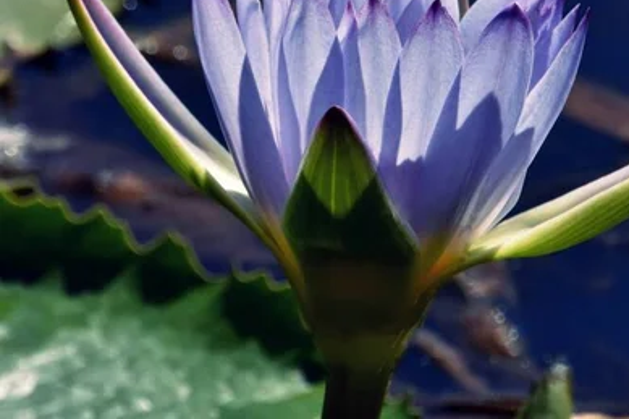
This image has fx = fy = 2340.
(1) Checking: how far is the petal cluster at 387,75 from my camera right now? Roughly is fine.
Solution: 40 centimeters
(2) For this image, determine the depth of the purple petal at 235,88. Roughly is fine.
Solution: 41 centimeters
